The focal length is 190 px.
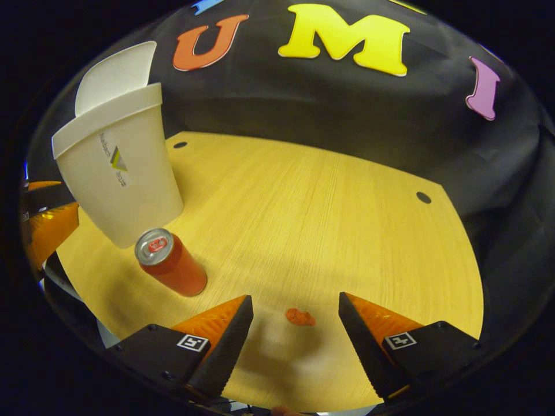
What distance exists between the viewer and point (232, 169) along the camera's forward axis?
47.2 centimetres

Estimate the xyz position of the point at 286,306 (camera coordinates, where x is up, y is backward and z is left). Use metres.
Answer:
(-0.149, -0.216, -0.009)

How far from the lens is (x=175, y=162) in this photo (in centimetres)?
50.3

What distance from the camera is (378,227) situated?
0.33 meters

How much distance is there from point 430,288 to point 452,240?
0.19 metres

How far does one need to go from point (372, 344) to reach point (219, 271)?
237 millimetres

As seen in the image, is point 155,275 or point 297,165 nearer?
point 155,275

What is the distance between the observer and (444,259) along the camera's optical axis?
26.0cm

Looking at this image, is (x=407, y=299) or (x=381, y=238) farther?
(x=381, y=238)

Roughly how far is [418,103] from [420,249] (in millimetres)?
454

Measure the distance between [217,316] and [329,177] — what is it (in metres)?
0.44

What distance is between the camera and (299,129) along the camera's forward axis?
560mm

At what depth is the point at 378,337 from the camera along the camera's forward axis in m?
0.07

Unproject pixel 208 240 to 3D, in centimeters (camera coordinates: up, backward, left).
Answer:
(-6.1, -29.6, 11.9)

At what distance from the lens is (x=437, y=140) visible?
0.38 metres

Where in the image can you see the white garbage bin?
[119, 167]

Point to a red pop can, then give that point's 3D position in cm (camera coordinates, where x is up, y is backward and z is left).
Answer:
(171, 264), at (-6.4, -15.9, 11.0)

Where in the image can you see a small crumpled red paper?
(300, 316)

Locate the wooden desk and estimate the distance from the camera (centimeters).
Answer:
[319, 196], 39.7 centimeters

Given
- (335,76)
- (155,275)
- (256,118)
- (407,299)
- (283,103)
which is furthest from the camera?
(256,118)

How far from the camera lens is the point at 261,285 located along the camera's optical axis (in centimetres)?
24.0
